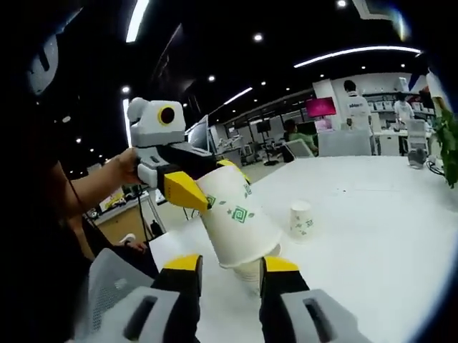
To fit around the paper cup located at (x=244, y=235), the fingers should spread 5.5cm.
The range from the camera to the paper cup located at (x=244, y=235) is 12.5cm.
